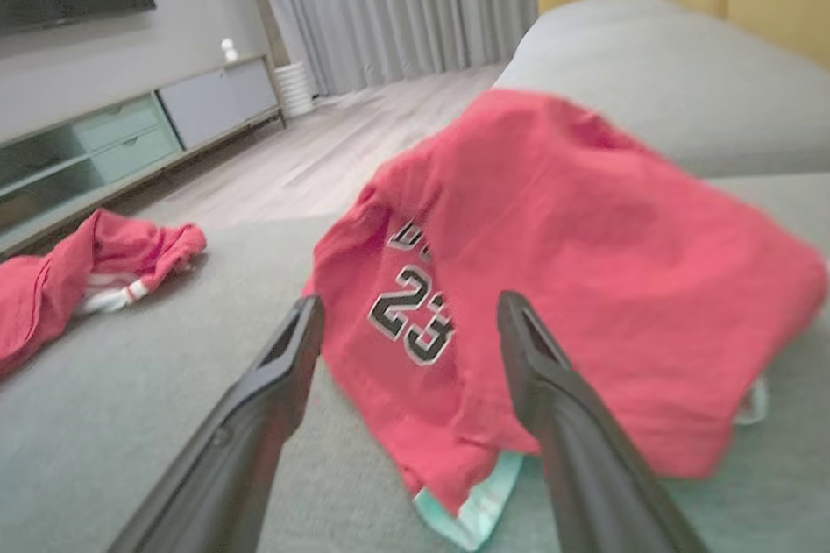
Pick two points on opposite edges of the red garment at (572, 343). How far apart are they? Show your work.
True size ≈ 15.7 cm
Endpoints: (357, 203), (728, 445)
Apparent size = sqrt((728 - 357)^2 + (445 - 203)^2) = 443 px
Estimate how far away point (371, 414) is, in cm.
19.2
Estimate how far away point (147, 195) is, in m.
2.32
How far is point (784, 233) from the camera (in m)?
0.17
